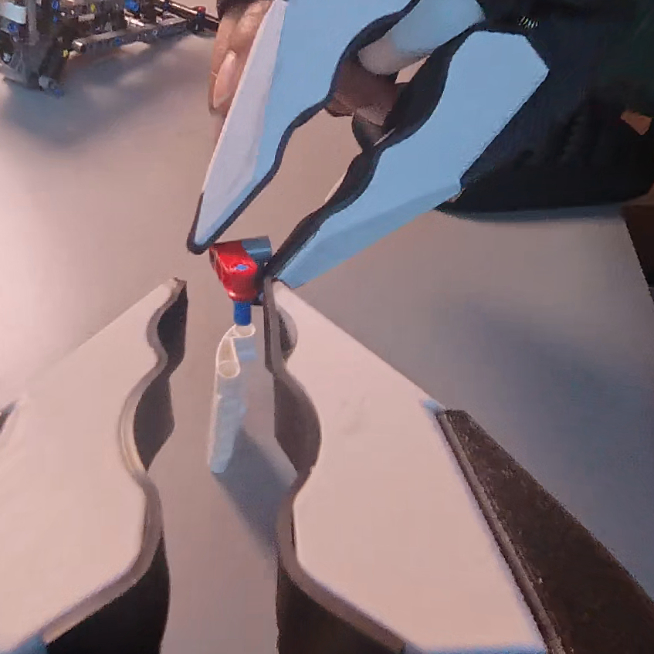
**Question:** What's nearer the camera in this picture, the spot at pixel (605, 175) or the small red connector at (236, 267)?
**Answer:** It looks like the small red connector at (236, 267) is nearer.

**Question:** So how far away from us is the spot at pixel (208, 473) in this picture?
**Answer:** Depth: 22.4 cm.

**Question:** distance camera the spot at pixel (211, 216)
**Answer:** It's roughly 16.1 cm from the lens.

